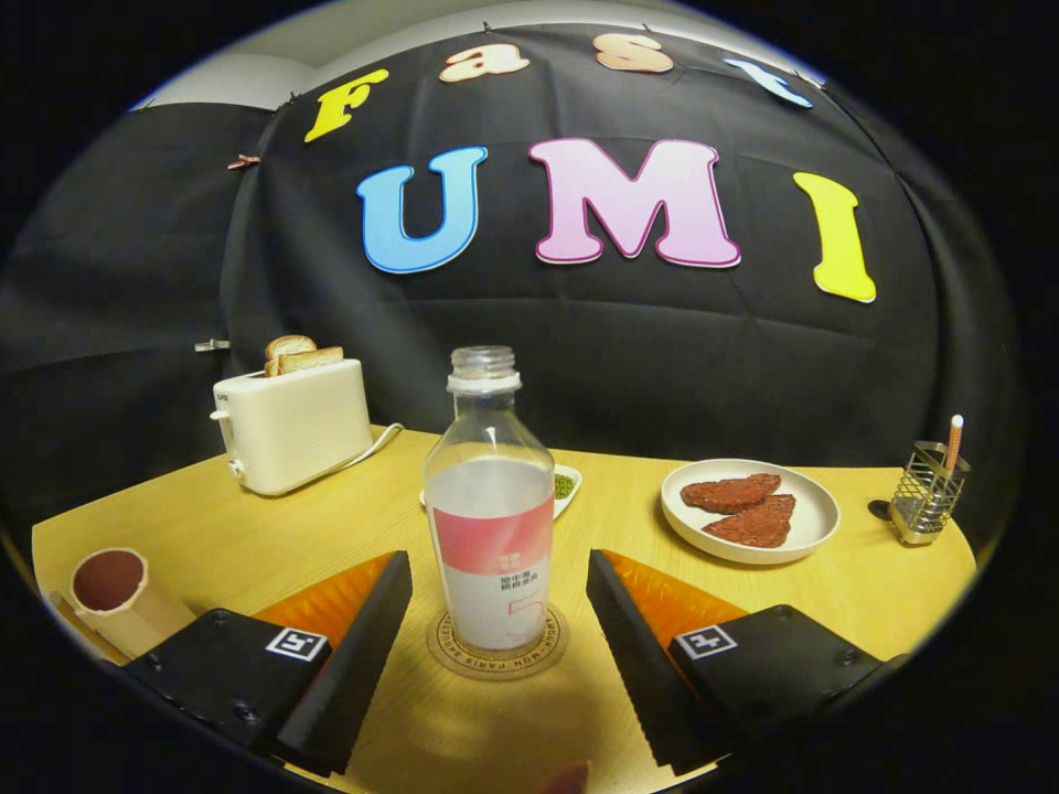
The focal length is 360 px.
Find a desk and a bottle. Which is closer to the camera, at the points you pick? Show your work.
Desk: at (308, 542), depth ≈ 30.6 cm
Bottle: at (487, 502), depth ≈ 12.3 cm
Comparison: 12.3 < 30.6
Closer: bottle
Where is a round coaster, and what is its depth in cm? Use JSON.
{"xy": [500, 663], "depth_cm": 14.4}
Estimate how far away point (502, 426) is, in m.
0.131
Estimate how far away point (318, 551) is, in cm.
28.8
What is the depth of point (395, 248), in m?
0.627
